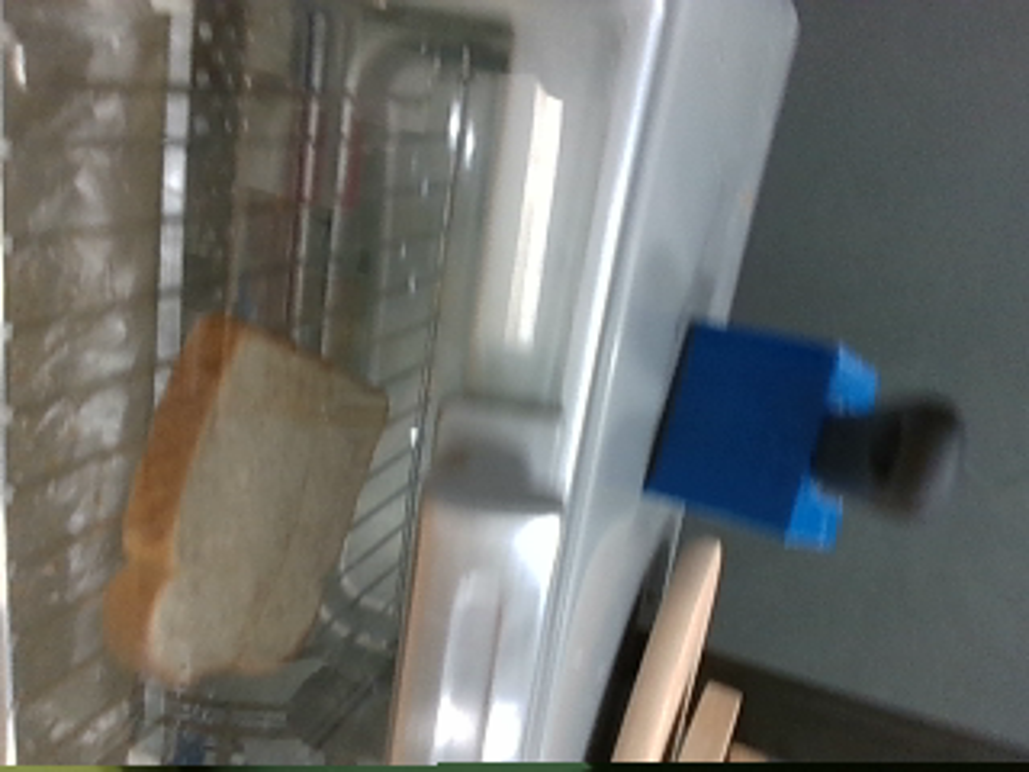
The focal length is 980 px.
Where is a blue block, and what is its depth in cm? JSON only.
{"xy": [750, 397], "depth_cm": 24.9}
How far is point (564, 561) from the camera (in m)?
0.20
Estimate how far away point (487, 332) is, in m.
0.18
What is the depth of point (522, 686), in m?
0.15
